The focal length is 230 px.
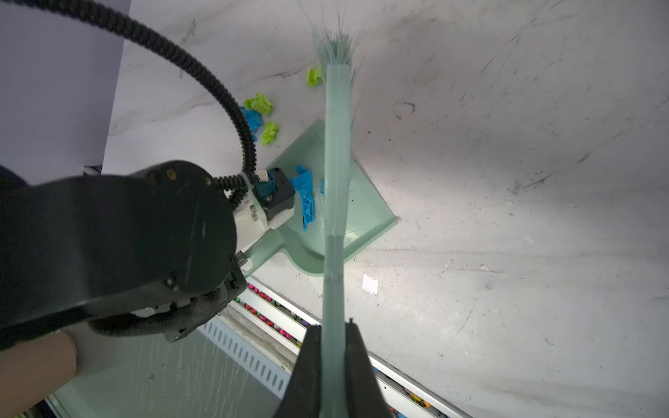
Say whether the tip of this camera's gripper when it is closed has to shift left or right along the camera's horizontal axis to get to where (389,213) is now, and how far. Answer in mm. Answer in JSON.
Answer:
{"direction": "right", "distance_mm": 70}

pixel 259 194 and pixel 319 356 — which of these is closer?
pixel 319 356

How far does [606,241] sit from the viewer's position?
0.205 metres

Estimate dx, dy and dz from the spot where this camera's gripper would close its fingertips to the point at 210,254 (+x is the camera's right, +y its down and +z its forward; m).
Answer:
(-0.055, -0.027, 0.017)

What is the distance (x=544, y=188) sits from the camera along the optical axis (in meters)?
0.220

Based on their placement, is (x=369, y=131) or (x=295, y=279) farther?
(x=295, y=279)

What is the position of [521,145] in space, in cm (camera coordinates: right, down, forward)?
(18.4, -5.1, 22.6)

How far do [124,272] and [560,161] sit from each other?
1.035 ft

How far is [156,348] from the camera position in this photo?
43.1 centimetres

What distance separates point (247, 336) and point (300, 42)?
39.7 cm

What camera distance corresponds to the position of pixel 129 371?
461mm

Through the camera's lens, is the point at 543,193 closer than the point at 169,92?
Yes

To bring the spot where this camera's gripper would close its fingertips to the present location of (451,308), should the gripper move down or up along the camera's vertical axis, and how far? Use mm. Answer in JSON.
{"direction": "down", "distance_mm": 55}

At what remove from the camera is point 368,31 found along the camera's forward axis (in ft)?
0.910

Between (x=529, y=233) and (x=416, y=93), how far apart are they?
0.173 metres

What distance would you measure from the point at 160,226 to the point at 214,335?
1.205ft

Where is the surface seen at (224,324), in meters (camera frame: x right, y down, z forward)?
(-0.166, 0.180, 0.370)

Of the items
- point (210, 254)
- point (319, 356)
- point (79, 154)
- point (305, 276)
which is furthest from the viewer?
point (79, 154)

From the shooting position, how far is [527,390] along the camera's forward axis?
0.228 meters

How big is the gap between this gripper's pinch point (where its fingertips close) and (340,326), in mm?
20

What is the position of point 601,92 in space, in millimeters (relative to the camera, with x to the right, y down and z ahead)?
(237, -89, 204)

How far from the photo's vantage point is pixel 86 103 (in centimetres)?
47.5

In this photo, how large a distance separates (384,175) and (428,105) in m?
0.084

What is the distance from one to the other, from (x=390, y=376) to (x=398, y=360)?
0.078ft

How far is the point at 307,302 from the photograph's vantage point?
0.314 metres

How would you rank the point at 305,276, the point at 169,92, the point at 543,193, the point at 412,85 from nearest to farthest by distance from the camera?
the point at 543,193 → the point at 412,85 → the point at 305,276 → the point at 169,92

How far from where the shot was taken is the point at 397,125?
26.8cm
